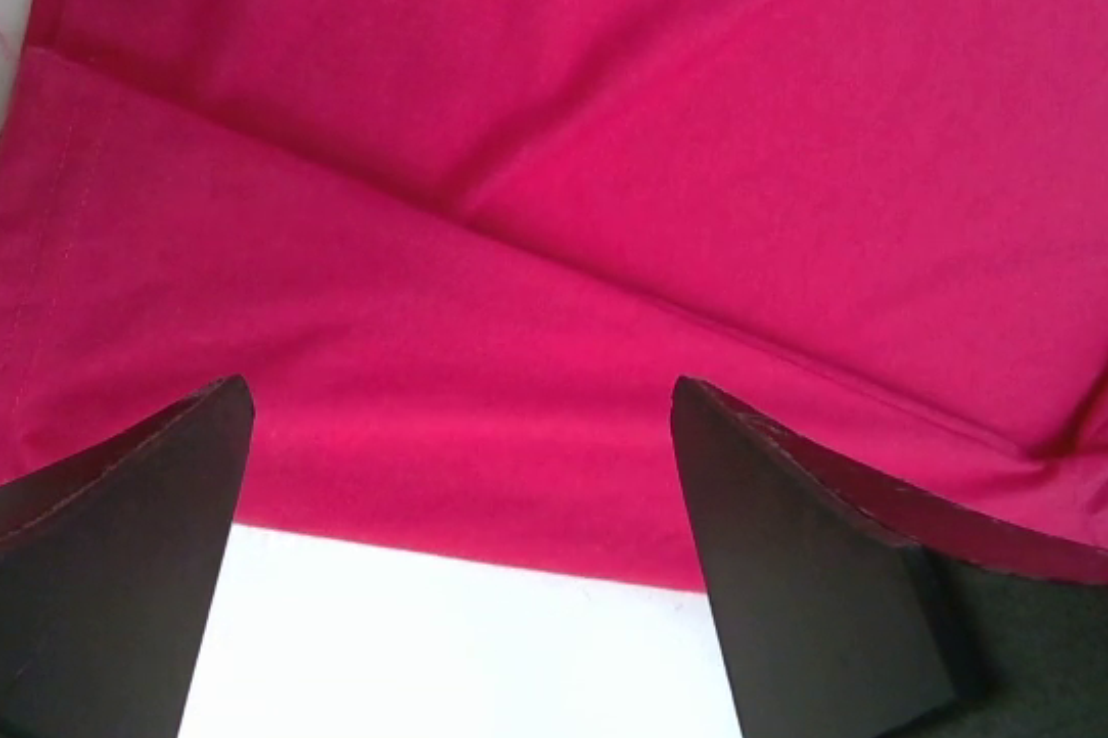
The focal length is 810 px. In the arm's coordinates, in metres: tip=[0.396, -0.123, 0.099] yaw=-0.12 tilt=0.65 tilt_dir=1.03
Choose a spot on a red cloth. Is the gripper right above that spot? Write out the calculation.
Red cloth: at (454, 121)
Going straight down, the gripper lands at: (378, 282)
Error right in the picture ≈ 0.023 m
Error up in the picture ≈ 0.044 m
Picture right, in the arm's axes = (cos(yaw), sin(yaw)) = (cos(-0.12), sin(-0.12)) = (0.993, -0.120)
Picture up, in the arm's axes = (-sin(yaw), cos(yaw)) = (0.120, 0.993)
Move = error right × picture right + error up × picture up = 0.023 × (0.993, -0.120) + 0.044 × (0.120, 0.993) = (0.028, 0.041) m
New position = tip + move = (0.396, -0.123) + (0.028, 0.041) = (0.424, -0.082) m
Distance to move = √(0.028² + 0.041²) = 0.050 m
Lined up (within 0.02 m)? 0.050 ≥ 0.02, so no
